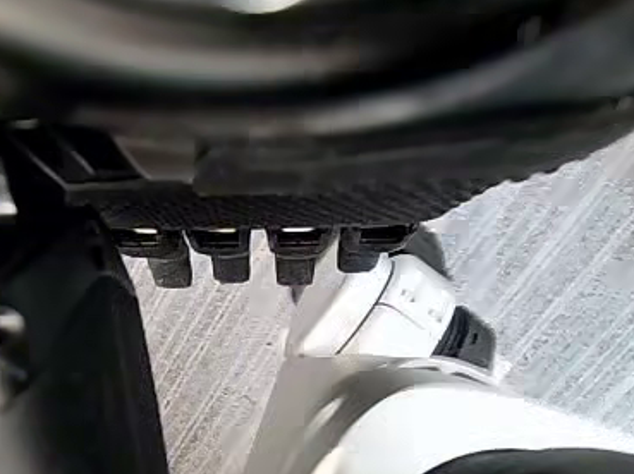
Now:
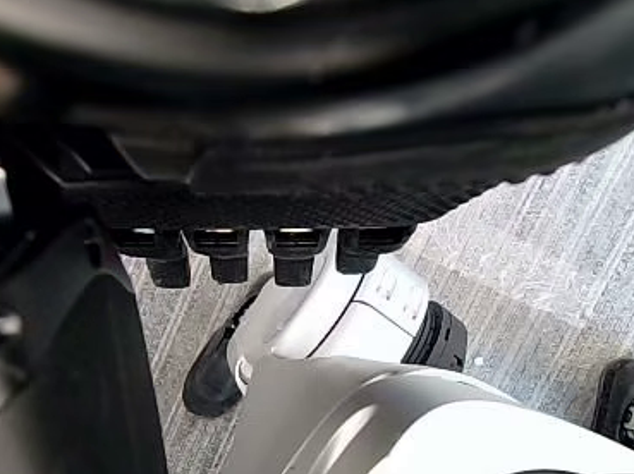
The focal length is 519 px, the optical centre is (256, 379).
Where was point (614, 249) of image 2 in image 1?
[535, 332]
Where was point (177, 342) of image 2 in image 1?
hidden
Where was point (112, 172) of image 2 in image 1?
on the gripper
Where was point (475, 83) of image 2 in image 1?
on the gripper
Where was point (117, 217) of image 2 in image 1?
on the gripper
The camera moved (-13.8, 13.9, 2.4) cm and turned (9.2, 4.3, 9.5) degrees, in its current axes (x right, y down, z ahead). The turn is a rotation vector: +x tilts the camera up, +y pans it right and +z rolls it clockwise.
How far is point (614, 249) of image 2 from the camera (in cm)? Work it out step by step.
Same point in image 1: (535, 332)
Lens distortion: small
Without the rotation = (535, 332) rotated by (-9.2, -4.3, -9.5) degrees = (481, 375)
Parallax in x = 481 − 614 = -133 px
Pixels from centre = 481 − 256 = 225 px
Depth = (focal length × move right − pixels from centre × move ahead) / parallax = (519 × (-13.8) − 225 × 2.4) / (-133) = (-7162.2 − 540) / (-133) = -7702.2 / (-133) = 57.9 cm
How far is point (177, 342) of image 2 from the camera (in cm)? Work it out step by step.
Same point in image 1: hidden, so can't triangulate
Estimated depth ≈ 60.0 cm
